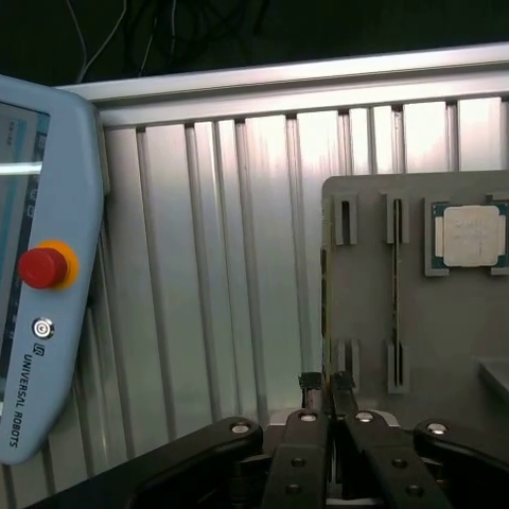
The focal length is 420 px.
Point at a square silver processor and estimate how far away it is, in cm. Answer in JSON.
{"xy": [472, 235], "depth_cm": 29.7}
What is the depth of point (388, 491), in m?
0.08
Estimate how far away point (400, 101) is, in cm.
31.1
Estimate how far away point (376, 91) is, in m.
0.31
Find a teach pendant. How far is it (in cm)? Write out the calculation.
Pixel: (13, 266)
Edges: (31, 83), (31, 456)
Size in the image = 456 - 83 = 373 px
Actual size ≈ 28.7 cm
Distance = focal length · actual size / size in the image = 420 · 28.7 / 373 = 32.3 cm
